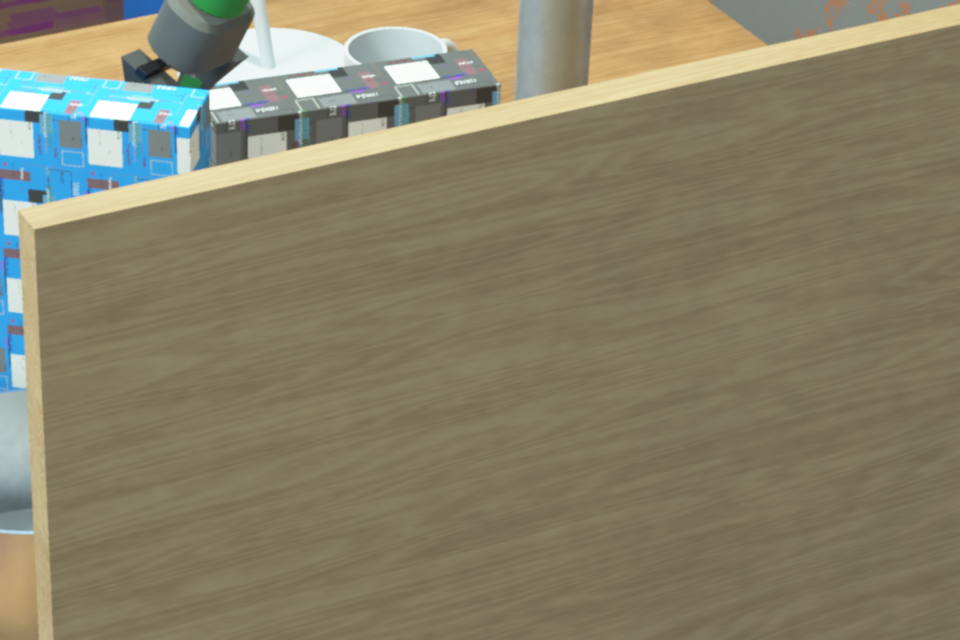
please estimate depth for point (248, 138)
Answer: 7.7 feet
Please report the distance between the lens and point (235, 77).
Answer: 8.9 feet
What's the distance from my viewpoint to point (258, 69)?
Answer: 9.0 feet
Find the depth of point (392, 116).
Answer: 7.9 feet
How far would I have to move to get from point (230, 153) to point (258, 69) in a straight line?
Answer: 1.3 feet
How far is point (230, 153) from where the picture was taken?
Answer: 7.7 feet
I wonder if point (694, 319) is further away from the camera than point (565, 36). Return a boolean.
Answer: false
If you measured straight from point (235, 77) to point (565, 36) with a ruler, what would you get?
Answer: 2.5 feet
